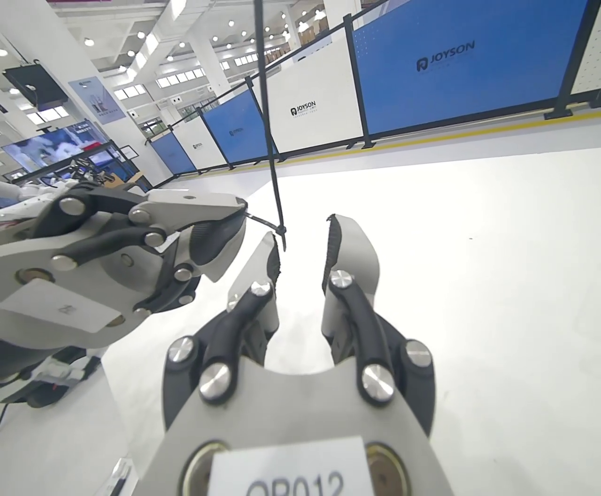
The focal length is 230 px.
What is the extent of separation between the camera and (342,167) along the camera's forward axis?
2.15m

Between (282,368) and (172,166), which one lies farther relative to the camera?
(172,166)

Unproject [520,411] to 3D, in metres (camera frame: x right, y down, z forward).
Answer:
(0.144, 0.116, 0.140)

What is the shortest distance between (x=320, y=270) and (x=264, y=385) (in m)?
0.24

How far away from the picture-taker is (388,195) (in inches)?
15.34

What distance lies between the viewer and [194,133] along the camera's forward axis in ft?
12.47

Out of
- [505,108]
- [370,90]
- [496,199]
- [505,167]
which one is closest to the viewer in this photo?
[496,199]

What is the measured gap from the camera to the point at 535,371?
0.501ft

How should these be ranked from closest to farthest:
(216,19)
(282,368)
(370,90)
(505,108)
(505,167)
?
(282,368), (505,167), (505,108), (370,90), (216,19)

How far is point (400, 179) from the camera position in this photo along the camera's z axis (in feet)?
1.37

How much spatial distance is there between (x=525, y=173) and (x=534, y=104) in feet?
6.73

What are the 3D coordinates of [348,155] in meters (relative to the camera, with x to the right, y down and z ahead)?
(0.493, -0.889, 2.313)

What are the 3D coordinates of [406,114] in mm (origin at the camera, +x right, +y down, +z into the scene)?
(983, -1172, 2021)

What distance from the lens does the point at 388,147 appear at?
2.10 metres

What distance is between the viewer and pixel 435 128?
6.667 ft

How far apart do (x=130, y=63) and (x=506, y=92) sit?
7169 millimetres

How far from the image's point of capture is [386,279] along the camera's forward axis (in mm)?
255

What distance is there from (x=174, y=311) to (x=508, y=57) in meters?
2.42

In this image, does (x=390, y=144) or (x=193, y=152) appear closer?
(x=390, y=144)

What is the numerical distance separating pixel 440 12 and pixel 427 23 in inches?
3.51

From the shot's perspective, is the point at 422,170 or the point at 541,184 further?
the point at 422,170

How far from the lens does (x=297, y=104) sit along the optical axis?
8.317 ft

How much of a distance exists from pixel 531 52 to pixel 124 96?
6.86 m
